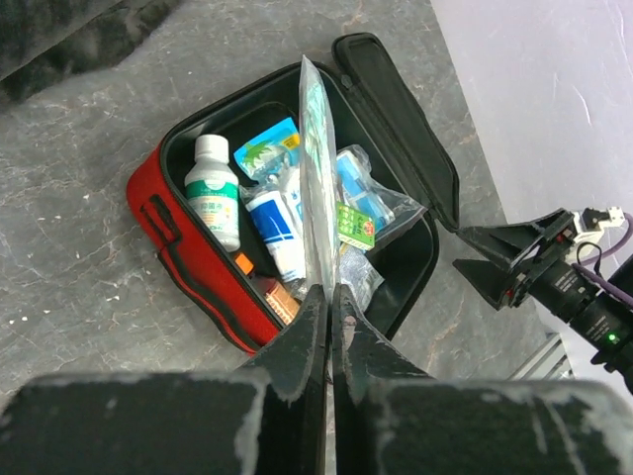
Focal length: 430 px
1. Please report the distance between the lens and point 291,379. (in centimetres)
7.2 centimetres
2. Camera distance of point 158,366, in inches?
13.8 inches
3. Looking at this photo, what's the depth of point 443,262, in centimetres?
60.7 centimetres
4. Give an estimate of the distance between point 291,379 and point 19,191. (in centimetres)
33.5 centimetres
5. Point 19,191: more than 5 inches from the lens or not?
Yep
